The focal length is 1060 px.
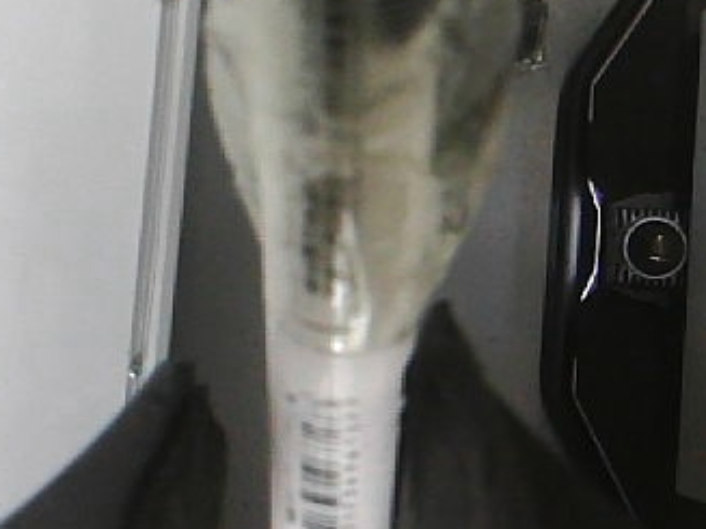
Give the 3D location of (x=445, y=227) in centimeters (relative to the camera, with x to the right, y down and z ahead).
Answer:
(0.8, -0.3, 9.6)

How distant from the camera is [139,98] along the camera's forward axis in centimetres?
36.9

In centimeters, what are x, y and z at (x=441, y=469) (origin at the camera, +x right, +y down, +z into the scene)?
(0.8, 1.9, 10.0)

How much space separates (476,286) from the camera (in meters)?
1.03

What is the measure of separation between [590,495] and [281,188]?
3.5cm

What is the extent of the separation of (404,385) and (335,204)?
0.084ft

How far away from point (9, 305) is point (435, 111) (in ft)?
0.91

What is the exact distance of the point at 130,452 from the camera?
0.10m

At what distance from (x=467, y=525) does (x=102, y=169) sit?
0.951ft

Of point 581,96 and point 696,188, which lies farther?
point 581,96

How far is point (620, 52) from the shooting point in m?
0.90

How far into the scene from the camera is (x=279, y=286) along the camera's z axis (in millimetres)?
96

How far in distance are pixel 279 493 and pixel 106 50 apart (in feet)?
0.89

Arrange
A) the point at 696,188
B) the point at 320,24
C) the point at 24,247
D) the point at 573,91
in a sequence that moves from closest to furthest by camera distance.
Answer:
1. the point at 320,24
2. the point at 24,247
3. the point at 696,188
4. the point at 573,91

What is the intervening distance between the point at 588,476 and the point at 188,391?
892 mm

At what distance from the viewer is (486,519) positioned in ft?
0.29

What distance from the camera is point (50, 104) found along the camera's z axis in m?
0.34

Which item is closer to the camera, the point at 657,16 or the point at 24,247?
the point at 24,247

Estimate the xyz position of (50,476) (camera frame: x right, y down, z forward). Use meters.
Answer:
(-0.101, 0.070, 0.356)

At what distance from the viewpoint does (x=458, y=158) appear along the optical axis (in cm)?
9.1

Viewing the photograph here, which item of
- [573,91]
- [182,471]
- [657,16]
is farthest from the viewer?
[573,91]

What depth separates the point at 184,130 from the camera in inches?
15.07

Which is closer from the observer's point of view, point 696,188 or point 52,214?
point 52,214
